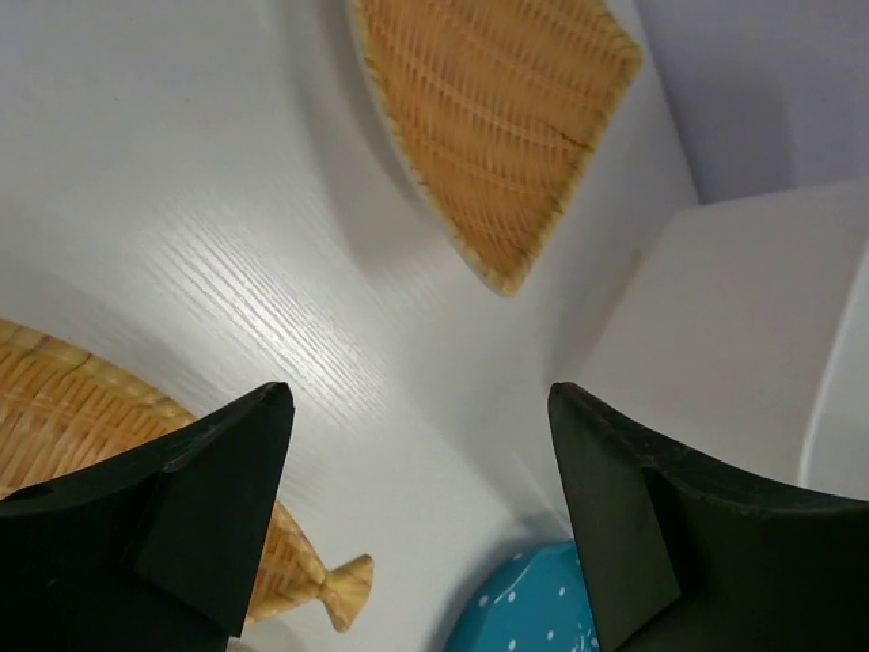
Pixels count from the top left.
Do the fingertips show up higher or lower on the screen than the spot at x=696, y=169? The fingertips are lower in the 2D image.
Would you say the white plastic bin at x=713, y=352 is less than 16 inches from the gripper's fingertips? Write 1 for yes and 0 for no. 1
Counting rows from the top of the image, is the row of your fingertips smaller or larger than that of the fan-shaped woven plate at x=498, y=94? The row number is larger for the fingertips.
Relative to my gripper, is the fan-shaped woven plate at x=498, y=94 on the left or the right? I'm going with right.
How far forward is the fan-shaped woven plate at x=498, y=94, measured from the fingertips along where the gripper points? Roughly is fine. That'd be 9 inches.
